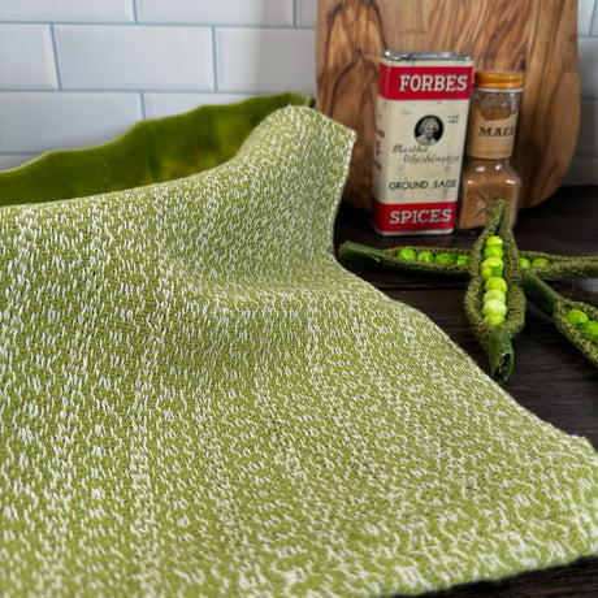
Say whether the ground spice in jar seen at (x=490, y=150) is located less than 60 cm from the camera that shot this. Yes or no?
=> yes
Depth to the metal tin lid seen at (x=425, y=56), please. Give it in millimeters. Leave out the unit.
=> 431
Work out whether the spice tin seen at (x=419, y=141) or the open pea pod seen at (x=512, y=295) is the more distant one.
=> spice tin
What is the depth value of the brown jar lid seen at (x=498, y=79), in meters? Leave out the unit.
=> 0.443
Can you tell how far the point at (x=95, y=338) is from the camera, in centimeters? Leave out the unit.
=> 32.7
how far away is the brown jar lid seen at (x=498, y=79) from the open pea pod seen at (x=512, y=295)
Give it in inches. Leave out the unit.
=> 4.6
